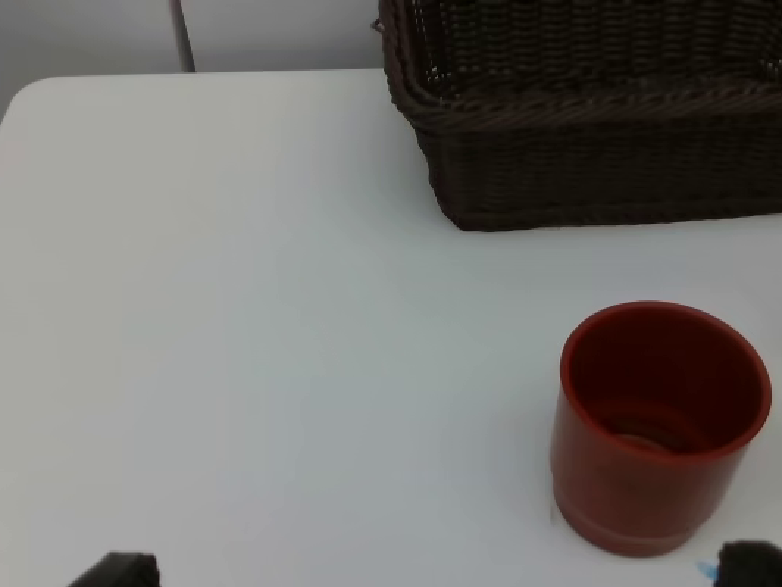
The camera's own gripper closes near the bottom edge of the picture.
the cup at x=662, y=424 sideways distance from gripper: right 122 mm
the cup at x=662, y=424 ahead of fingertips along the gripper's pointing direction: 292 mm
